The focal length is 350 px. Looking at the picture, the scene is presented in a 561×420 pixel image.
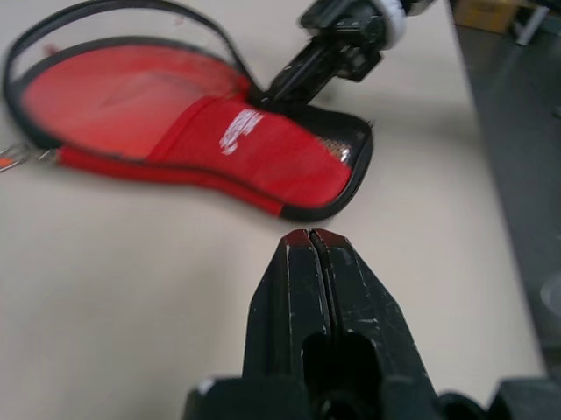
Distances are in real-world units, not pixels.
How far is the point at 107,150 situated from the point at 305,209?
0.127 meters

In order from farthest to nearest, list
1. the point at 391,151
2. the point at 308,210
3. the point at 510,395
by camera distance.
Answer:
1. the point at 391,151
2. the point at 308,210
3. the point at 510,395

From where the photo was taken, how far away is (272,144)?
214 mm

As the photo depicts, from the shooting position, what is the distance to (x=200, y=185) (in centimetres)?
22.2

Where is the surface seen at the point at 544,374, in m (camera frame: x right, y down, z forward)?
(0.127, 0.079, 0.164)

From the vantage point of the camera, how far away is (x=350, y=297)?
6.5cm

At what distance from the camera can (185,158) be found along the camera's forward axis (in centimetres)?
21.2

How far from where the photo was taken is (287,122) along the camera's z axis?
0.221 metres

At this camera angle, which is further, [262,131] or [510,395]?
[262,131]

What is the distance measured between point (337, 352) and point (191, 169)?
0.170m

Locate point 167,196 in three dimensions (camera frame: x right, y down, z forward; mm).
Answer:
(-69, -9, 215)

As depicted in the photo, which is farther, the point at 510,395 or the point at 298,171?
the point at 298,171

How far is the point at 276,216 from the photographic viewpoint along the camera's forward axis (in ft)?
0.676

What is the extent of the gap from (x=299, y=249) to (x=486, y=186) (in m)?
0.229

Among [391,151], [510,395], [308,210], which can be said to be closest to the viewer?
[510,395]

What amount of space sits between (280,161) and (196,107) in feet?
0.238

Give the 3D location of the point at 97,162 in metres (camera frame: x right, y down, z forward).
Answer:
(-0.109, -0.029, 0.208)

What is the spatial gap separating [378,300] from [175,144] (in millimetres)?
182

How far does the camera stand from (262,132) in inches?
8.54

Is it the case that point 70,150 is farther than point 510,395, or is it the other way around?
point 70,150

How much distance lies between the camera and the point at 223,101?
0.765ft

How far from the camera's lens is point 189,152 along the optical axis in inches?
8.41

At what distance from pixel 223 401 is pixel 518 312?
0.649 ft
